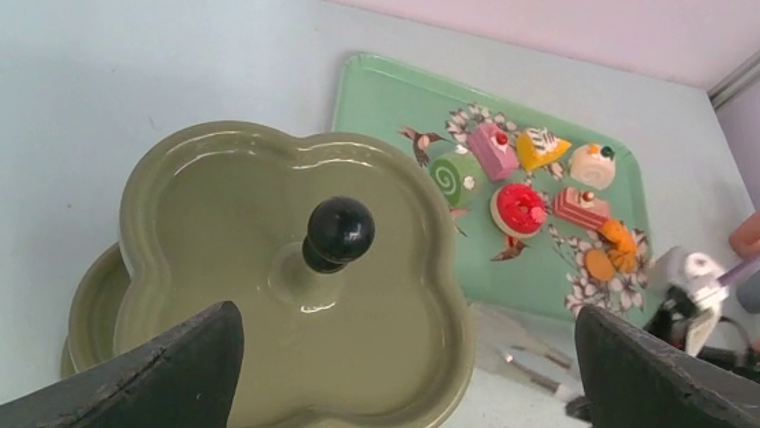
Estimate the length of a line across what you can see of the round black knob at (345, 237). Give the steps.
Actual size: about 2.8 cm
Edge pixels: (308, 228), (371, 245)
Size in pixels = sqrt((371 - 308)^2 + (245 - 228)^2) = 65 px
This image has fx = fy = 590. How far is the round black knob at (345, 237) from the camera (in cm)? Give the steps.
Distance = focal length * actual size / size in pixels = 590 * 2.8 / 65 = 25.4 cm
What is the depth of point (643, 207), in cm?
82.4
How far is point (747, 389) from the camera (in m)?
0.093
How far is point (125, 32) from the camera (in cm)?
63.4
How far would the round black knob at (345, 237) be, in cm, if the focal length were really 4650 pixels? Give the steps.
Distance = focal length * actual size / size in pixels = 4650 * 2.8 / 65 = 200.3 cm
